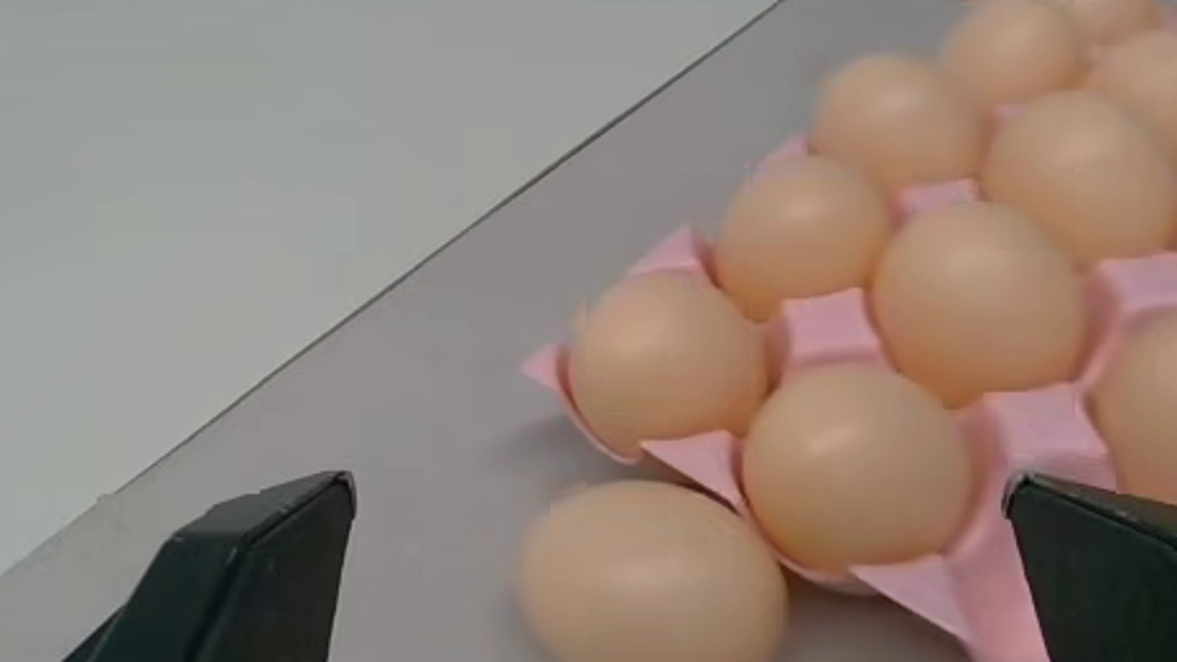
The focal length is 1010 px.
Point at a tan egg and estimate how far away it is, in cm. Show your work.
Pixel: (650, 591)
Endpoints: (523, 554), (777, 638)
Span in pixels = √((777 - 523)² + (638 - 554)²) = 268 px
Actual span ≈ 4.5 cm
Distance = focal length × actual span / span in pixels = 1010 × 4.5 / 268 = 17.0 cm
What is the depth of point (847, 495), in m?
0.162
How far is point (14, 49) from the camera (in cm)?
38.6
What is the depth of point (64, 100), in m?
0.355
